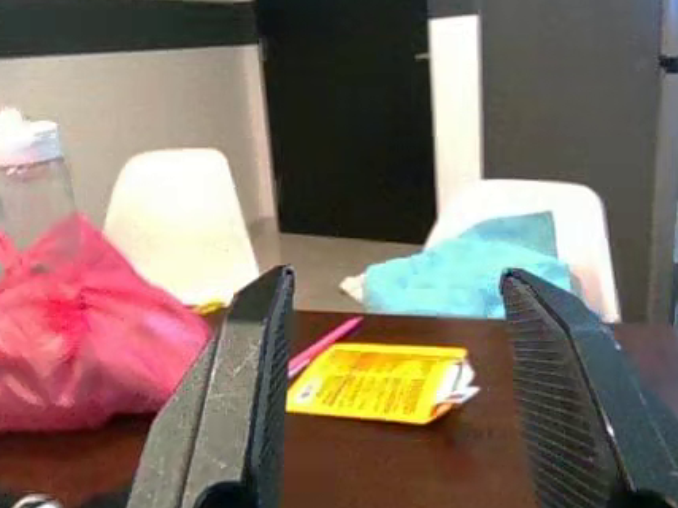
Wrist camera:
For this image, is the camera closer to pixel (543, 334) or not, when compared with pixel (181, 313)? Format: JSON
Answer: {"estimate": true}
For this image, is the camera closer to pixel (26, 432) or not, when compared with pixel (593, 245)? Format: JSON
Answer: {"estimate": true}
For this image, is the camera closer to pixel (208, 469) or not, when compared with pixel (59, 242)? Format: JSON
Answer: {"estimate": true}
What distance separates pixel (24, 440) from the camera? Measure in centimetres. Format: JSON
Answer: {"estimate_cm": 49.7}
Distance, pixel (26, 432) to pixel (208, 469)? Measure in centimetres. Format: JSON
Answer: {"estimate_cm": 50.4}
